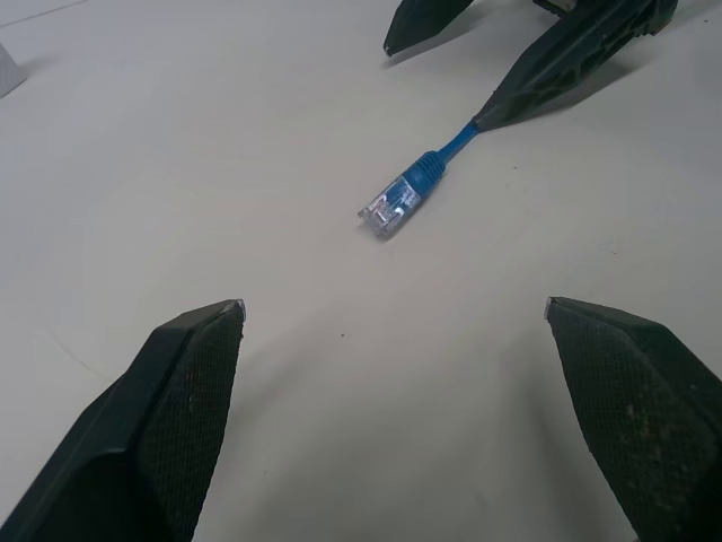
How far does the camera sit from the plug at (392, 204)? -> Approximately 15.6 cm.
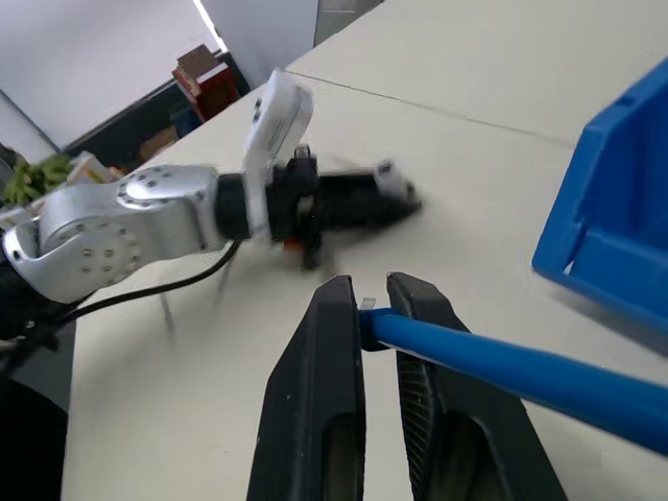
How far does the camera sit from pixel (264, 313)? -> Approximately 29.4 cm.
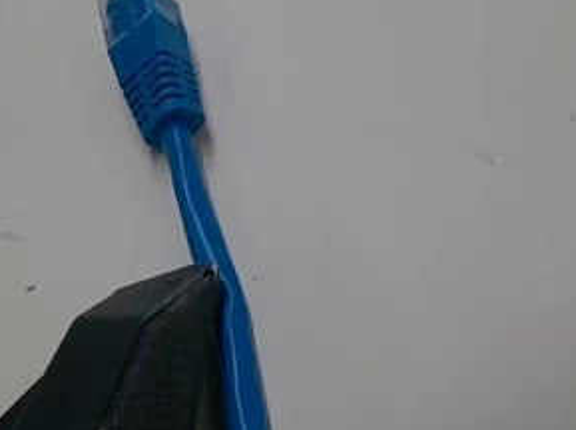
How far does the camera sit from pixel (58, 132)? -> Approximately 12.6 cm.
